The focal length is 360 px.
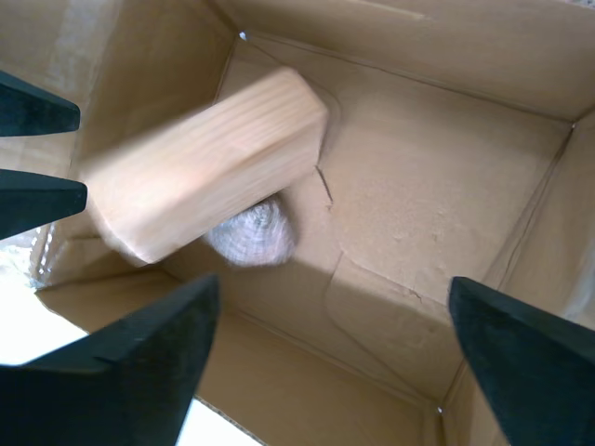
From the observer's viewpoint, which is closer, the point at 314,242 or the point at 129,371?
the point at 129,371

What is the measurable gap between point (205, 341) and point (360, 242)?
16.0 centimetres

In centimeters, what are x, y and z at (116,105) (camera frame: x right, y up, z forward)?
(-10.3, 6.5, 19.5)

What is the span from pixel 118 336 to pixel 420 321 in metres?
0.201

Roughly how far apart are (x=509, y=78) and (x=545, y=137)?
49mm

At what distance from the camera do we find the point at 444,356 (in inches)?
8.96

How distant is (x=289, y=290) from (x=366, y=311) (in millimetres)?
55

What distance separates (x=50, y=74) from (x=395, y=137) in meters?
0.189

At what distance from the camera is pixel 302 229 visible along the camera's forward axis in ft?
0.826

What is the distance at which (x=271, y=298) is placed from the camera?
0.858 feet

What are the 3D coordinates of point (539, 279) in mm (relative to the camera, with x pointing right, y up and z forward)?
(103, -24, 160)

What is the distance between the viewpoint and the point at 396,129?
0.231 m

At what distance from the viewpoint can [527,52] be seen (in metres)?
0.153

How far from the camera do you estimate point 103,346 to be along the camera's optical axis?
0.063 m

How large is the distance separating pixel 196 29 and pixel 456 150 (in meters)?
0.179

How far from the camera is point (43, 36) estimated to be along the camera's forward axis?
6.44 inches

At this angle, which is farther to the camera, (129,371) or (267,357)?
(267,357)

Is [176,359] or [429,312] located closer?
[176,359]

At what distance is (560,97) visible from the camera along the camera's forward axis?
0.588 feet

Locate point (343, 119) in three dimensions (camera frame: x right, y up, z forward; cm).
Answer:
(2.5, 7.0, 24.1)

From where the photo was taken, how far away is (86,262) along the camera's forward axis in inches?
8.58
